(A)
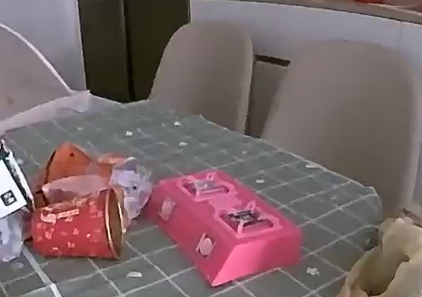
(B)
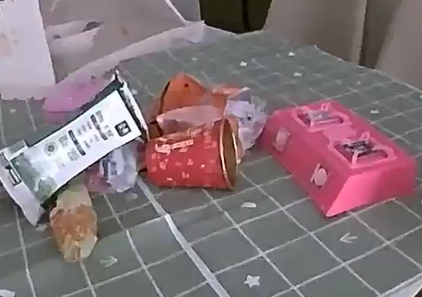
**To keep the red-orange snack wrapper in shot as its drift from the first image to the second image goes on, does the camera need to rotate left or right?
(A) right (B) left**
(A)

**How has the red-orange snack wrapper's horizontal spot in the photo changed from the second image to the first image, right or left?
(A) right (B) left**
(B)

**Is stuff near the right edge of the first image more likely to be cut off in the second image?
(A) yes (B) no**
(A)

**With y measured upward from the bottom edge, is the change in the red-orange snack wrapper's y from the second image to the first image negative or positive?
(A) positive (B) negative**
(B)

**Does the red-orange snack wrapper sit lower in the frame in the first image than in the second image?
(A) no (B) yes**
(B)

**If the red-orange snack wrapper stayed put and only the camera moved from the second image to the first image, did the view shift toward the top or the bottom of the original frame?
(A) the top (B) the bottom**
(A)

